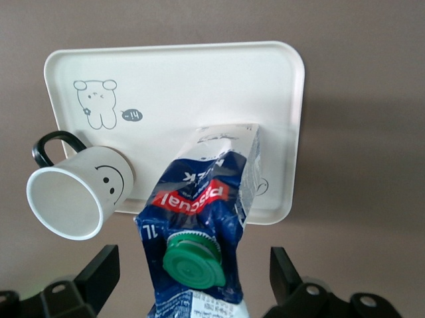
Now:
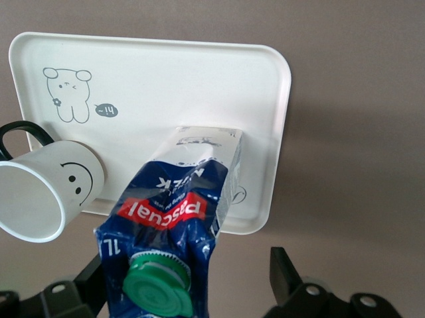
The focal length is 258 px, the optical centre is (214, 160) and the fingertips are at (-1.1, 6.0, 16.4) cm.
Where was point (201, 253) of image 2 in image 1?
[227, 229]
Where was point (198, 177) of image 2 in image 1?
[219, 166]
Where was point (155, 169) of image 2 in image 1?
[181, 166]
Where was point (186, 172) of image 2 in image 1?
[209, 165]
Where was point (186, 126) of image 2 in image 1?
[206, 126]
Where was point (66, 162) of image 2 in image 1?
[100, 165]
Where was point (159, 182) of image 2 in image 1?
[185, 176]
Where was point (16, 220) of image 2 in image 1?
[61, 220]
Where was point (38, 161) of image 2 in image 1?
[76, 166]
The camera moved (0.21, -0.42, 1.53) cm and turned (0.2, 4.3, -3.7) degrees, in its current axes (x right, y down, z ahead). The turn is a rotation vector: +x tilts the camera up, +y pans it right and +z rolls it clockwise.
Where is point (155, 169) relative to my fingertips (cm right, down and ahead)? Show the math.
Same point in image 1: (181, 166)
Lens distortion: small
Without the rotation = (181, 166) rotated by (-0.2, -4.3, 3.7) degrees = (161, 164)
Shift in x = 161 - 155 = 6 px, too small to triangulate
Depth by eye ≈ 18.0 cm
Right of the camera = (x - centre x) * depth / focal length = (155 - 214) * 18.0 / 258 = -4.1 cm
Down from the camera = (y - centre y) * depth / focal length = (169 - 160) * 18.0 / 258 = 0.6 cm
Offset = (right, down, depth) - fingertips = (-4.1, 0.6, 18.0) - (-1.1, 6.0, 16.4) = (-3.0, -5.4, 1.6) cm
Between the fingers? no
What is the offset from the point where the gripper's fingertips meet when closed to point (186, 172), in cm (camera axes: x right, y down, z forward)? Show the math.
Same point in image 1: (209, 165)
Lens distortion: small
Without the rotation = (209, 165) rotated by (-0.2, -4.3, 3.7) degrees = (189, 165)
Shift in y = 165 - 172 = -7 px, too small to triangulate
Depth by eye ≈ 17.3 cm
Right of the camera = (x - centre x) * depth / focal length = (186 - 214) * 17.3 / 258 = -1.9 cm
Down from the camera = (y - centre y) * depth / focal length = (172 - 160) * 17.3 / 258 = 0.8 cm
Offset = (right, down, depth) - fingertips = (-1.9, 0.8, 17.3) - (-1.1, 6.0, 16.4) = (-0.8, -5.2, 0.9) cm
Between the fingers? no
